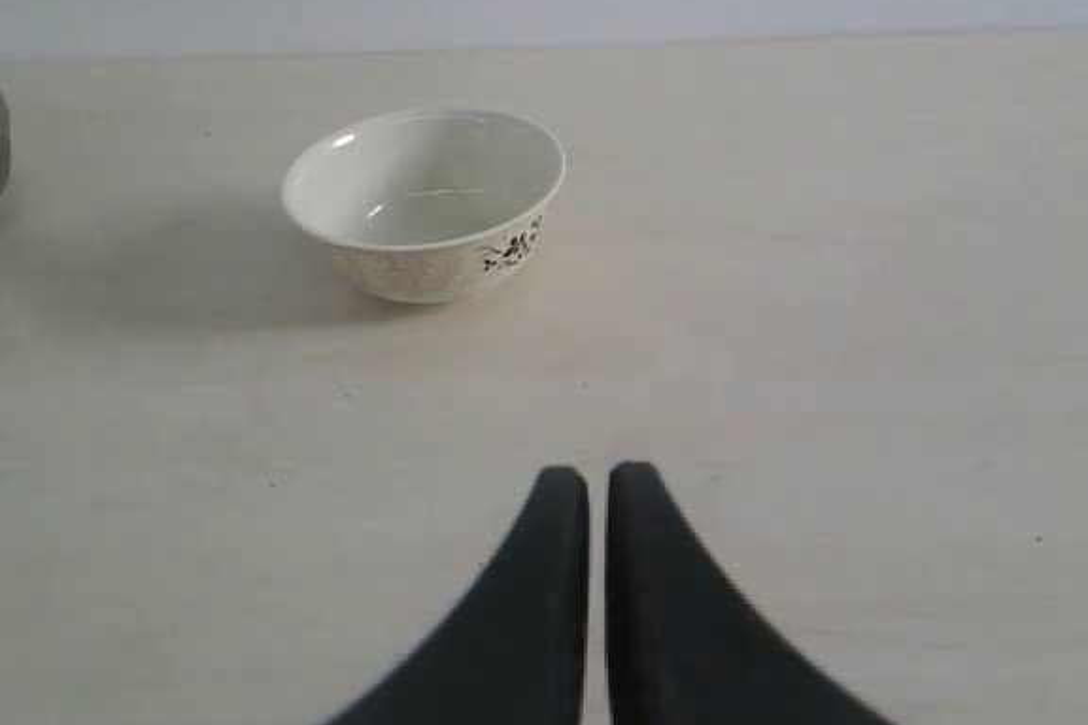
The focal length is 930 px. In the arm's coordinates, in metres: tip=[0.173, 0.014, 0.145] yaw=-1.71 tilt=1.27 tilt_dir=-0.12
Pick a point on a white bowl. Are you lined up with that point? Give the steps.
White bowl: at (425, 202)
Spot straight below the gripper: below the picture
Error right in the picture: about -0.093 m
Error up in the picture: about 0.322 m
Picture right, in the arm's axes = (cos(yaw), sin(yaw)) = (cos(-1.71), sin(-1.71)) = (-0.139, -0.990)
Picture up, in the arm's axes = (-sin(yaw), cos(yaw)) = (0.990, -0.139)
Move = error right * picture right + error up * picture up = -0.093 * (-0.139, -0.990) + 0.322 * (0.990, -0.139) = (0.332, 0.047) m
Target = tip + move = (0.173, 0.014) + (0.332, 0.047) = (0.505, 0.061) m
Distance to move = sqrt(0.332^2 + 0.047^2) = 0.335 m
Lined up (within 0.02 m)? 0.335 >= 0.02, so no
